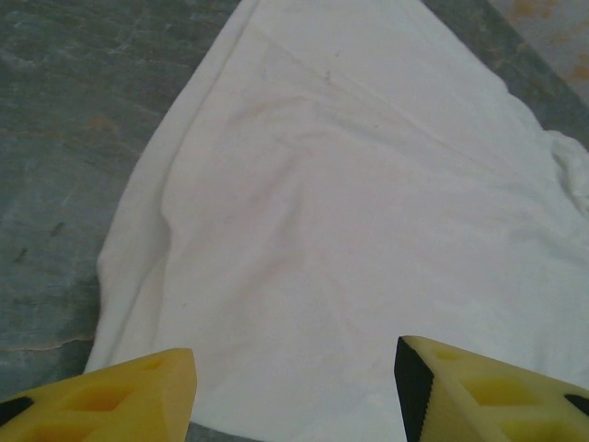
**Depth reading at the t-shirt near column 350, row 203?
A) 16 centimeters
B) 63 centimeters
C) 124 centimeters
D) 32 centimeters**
D

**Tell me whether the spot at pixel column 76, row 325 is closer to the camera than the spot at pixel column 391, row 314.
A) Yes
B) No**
A

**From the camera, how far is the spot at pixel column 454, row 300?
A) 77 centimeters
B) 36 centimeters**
B

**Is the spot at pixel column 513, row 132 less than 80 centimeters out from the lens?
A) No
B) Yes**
B

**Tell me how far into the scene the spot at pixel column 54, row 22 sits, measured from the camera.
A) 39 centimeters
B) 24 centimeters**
B

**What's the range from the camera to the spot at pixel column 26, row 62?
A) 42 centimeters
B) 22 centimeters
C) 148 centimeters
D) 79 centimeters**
B

